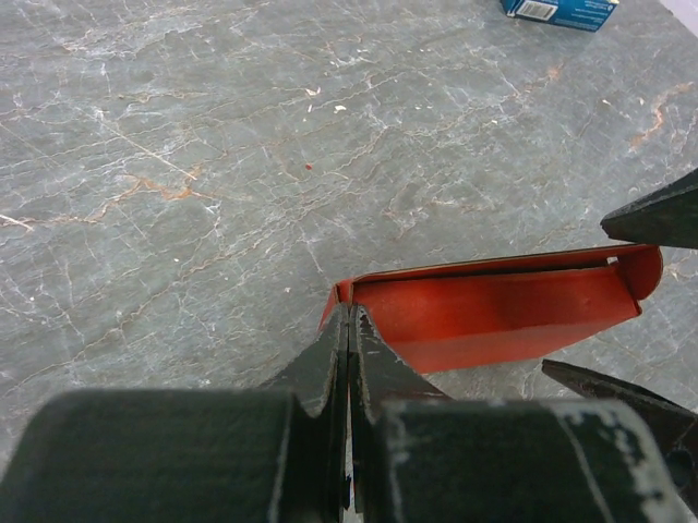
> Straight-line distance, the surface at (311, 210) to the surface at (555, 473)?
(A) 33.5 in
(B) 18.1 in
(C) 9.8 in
(C)
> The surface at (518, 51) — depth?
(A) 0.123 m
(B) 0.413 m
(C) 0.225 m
(B)
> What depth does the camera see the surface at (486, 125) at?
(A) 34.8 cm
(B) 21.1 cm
(A)
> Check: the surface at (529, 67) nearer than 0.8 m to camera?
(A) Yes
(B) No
(A)
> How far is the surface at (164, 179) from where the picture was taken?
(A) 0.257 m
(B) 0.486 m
(A)
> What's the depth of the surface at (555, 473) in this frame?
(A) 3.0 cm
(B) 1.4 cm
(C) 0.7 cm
(A)
